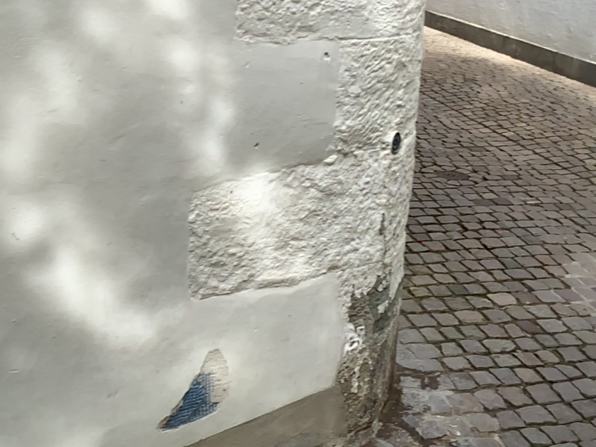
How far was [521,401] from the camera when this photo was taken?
257cm

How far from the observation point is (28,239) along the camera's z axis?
154cm

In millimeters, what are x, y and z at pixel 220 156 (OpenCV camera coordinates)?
(-172, -148, 1758)

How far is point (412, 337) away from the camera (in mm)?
2906

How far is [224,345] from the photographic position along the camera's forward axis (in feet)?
6.34

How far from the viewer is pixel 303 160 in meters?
1.91

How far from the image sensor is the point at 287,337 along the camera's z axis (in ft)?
6.74

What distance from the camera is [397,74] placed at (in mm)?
2015

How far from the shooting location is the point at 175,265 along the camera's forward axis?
178 cm

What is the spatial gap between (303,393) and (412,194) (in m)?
2.18

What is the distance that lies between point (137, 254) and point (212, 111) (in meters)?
0.35

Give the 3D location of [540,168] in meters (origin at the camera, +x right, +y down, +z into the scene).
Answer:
(1.47, -0.34, 4.90)

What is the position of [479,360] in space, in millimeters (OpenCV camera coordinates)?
(626, 469, 2786)

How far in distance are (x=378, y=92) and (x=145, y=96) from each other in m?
0.64

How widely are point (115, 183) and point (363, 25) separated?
0.71 m

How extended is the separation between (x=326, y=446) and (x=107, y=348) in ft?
2.63

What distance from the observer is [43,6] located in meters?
1.42
